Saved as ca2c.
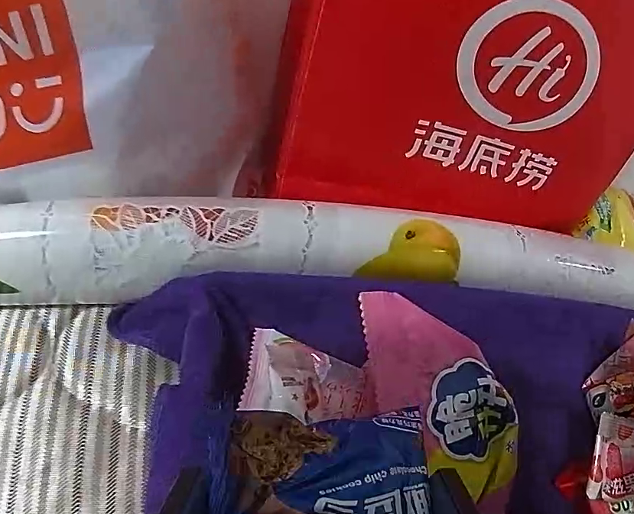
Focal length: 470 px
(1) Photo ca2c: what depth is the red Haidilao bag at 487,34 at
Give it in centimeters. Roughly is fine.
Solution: 20
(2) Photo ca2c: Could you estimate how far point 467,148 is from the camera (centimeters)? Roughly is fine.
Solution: 25
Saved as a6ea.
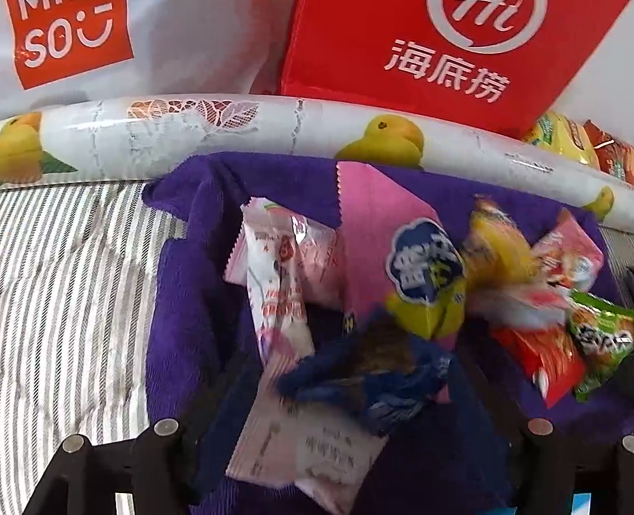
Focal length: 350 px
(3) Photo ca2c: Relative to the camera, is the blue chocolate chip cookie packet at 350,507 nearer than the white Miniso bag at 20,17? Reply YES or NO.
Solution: YES.
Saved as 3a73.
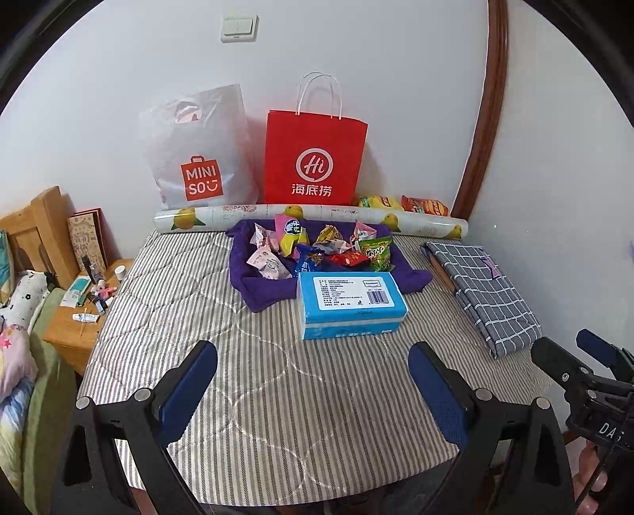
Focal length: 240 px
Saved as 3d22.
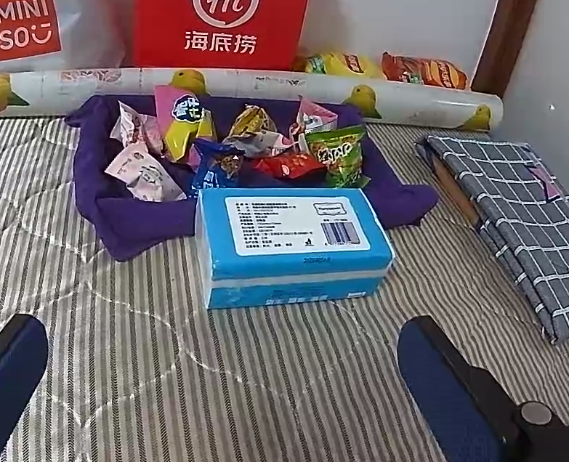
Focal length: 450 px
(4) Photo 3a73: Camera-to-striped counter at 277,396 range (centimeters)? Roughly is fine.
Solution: 27
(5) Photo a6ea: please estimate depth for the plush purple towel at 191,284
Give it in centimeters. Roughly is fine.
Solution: 15
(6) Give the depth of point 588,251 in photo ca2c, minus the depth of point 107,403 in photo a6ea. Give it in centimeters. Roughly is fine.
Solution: 12
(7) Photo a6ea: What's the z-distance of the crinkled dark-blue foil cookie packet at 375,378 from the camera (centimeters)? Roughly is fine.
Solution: 12
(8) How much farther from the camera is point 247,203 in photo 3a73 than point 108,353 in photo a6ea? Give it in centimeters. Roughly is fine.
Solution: 39
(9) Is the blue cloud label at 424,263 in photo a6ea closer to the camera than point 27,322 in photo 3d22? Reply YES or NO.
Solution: NO.
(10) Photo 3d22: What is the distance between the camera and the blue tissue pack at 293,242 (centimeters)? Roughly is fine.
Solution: 35
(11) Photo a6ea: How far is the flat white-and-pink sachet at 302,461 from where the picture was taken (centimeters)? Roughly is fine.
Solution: 11
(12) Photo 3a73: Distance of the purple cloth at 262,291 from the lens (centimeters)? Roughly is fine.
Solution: 37
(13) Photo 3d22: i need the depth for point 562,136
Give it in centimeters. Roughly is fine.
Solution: 70
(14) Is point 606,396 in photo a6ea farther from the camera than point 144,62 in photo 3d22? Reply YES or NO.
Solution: NO.
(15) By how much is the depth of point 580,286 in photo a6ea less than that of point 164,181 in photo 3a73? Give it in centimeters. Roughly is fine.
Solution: 26
